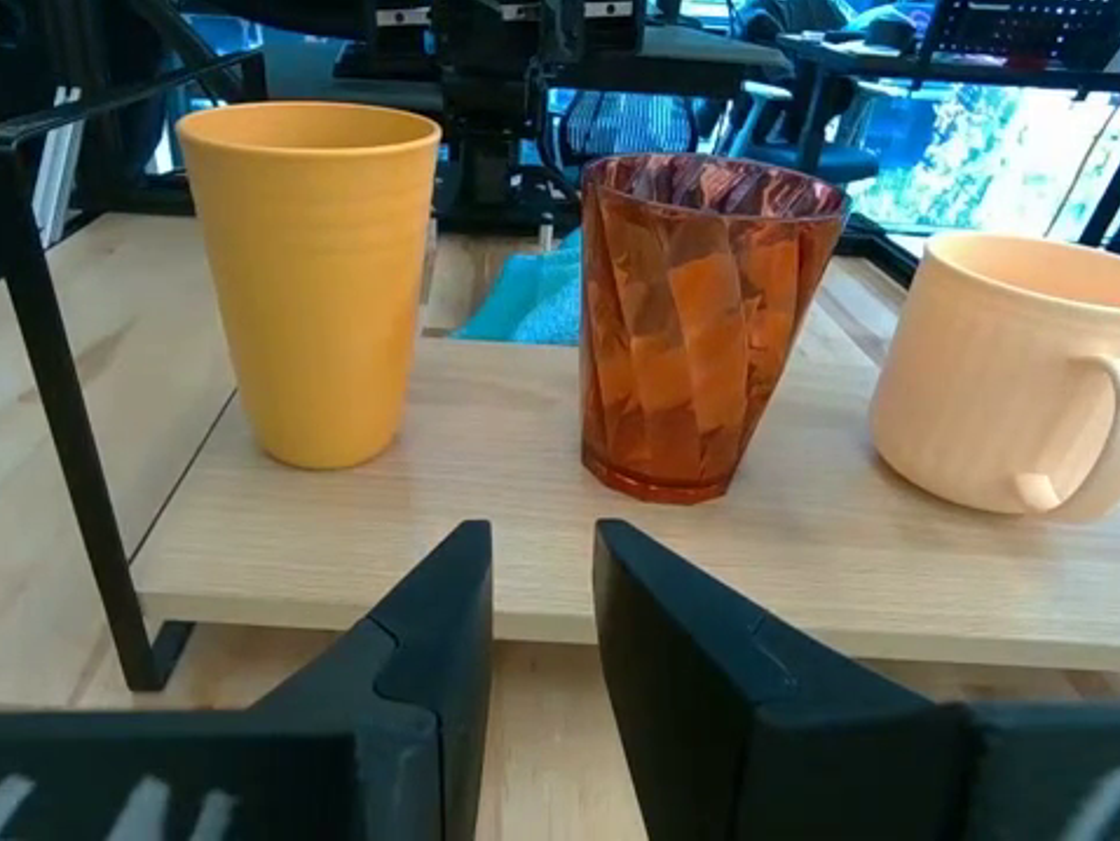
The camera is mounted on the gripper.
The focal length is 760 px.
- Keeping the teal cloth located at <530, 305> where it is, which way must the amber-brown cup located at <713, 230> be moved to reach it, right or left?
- Left.
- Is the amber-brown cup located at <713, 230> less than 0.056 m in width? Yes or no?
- No.
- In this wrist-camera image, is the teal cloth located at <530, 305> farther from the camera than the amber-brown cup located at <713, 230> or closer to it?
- Farther.
